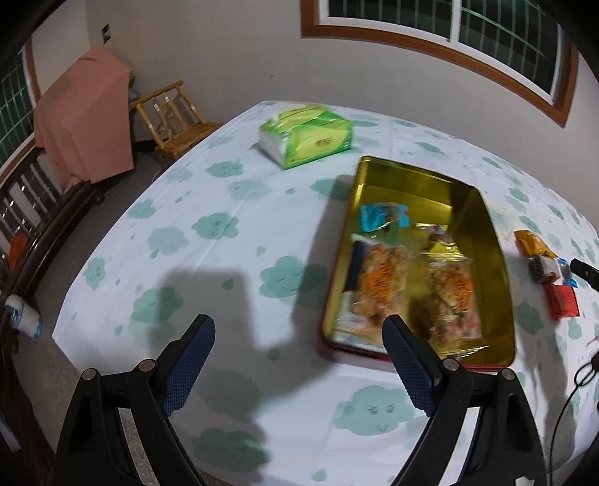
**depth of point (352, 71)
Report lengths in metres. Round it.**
0.86 metres

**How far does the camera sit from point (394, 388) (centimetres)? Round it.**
16 centimetres

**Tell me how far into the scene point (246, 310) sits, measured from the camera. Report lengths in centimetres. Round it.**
21 centimetres

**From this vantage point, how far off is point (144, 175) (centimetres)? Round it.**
152 centimetres

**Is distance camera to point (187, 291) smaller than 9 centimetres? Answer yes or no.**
No

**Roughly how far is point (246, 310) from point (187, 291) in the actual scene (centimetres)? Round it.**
7 centimetres

